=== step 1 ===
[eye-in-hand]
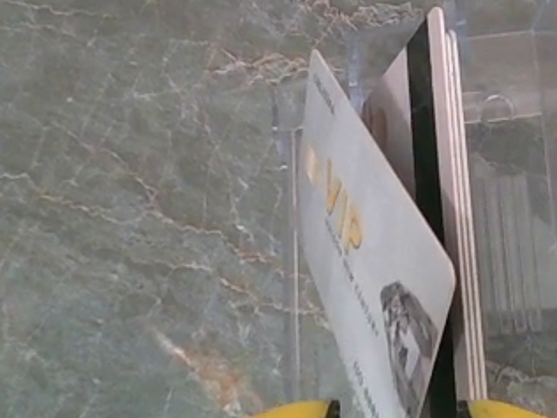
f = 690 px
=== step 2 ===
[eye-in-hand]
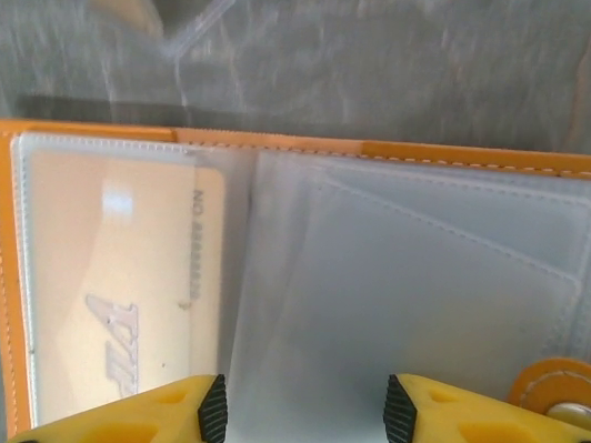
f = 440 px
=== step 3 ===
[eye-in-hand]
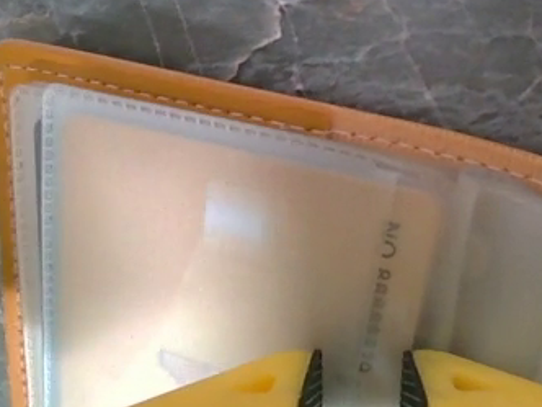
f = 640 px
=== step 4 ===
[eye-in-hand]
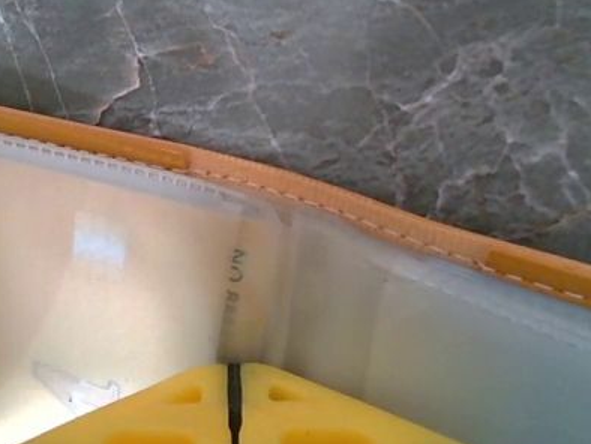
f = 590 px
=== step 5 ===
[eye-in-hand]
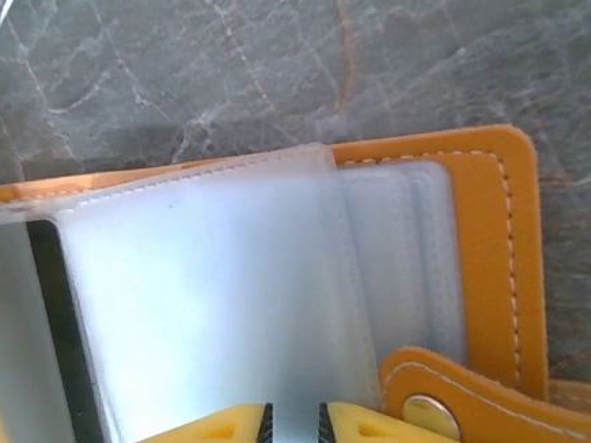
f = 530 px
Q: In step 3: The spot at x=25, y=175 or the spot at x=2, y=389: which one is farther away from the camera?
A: spot at x=2, y=389
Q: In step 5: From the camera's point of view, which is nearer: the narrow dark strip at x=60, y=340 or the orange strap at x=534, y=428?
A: orange strap
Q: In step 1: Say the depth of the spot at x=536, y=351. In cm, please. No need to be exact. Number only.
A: 17
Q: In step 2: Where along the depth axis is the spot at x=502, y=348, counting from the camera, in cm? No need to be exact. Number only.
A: 8
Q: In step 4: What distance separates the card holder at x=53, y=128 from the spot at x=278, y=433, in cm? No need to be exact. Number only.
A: 6
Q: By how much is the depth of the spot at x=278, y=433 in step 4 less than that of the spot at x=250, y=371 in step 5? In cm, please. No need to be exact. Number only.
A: 2
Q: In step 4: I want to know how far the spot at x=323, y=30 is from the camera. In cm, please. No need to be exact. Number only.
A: 8
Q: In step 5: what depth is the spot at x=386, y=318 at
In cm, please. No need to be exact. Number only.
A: 8
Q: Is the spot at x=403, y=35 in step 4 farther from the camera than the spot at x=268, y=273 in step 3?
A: no
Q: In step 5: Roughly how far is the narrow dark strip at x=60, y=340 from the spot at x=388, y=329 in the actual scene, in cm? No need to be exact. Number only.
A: 7
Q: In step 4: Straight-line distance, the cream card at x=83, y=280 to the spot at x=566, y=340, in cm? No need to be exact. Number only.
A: 7
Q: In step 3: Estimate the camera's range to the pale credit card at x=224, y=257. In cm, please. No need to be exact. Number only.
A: 10
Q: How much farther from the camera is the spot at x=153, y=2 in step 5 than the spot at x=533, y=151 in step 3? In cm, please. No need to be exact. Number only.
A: 2
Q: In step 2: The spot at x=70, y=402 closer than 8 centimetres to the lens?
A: no
